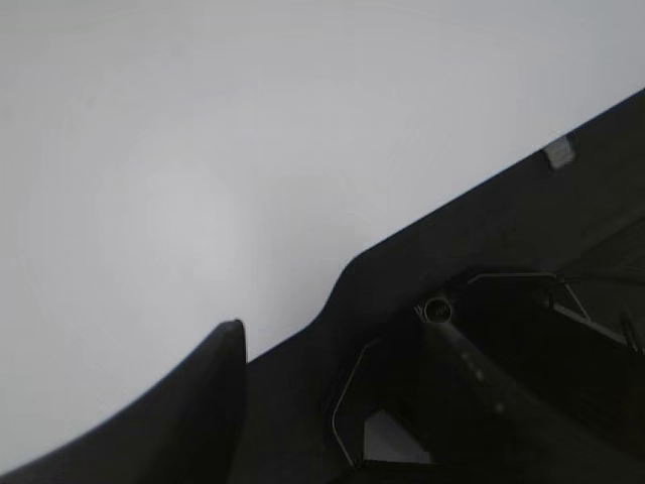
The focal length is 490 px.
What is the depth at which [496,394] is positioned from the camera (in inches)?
3.33

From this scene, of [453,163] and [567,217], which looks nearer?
[453,163]

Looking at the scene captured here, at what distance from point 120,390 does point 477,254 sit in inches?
37.87

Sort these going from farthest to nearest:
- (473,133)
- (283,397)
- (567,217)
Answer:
(567,217) → (283,397) → (473,133)

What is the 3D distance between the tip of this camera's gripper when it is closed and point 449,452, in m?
0.03

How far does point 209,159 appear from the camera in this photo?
352 mm

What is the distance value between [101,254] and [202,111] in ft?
0.40

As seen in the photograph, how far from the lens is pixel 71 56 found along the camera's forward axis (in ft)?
1.19

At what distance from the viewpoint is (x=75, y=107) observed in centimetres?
35.5

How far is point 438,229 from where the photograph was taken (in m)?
1.16

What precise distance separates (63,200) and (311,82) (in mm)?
192

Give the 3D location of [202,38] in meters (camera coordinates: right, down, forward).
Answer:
(-0.089, -0.138, 0.370)

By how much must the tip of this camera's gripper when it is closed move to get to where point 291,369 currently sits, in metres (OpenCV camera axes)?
(-0.069, 0.284, 0.958)

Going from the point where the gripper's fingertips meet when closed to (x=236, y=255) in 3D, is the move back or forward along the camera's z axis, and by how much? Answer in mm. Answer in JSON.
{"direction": "forward", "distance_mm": 219}

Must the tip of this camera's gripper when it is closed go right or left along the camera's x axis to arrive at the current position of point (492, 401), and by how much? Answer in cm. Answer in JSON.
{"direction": "right", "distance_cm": 2.6}

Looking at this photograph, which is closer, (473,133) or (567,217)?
(473,133)

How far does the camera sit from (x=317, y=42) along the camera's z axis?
0.37 metres

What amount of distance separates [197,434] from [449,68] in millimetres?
351

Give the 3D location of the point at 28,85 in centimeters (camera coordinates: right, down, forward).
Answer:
(-20.9, -9.9, 35.6)

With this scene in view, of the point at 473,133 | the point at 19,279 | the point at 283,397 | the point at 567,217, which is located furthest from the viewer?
the point at 567,217

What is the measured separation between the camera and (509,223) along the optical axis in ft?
3.82

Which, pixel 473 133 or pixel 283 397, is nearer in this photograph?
pixel 473 133

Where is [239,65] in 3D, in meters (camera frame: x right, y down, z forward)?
(-0.061, -0.118, 0.368)

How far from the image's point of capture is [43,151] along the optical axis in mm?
347

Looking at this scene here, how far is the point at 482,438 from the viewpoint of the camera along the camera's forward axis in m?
0.08

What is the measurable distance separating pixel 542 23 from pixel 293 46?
0.633 feet

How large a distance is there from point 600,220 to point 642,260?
0.13m
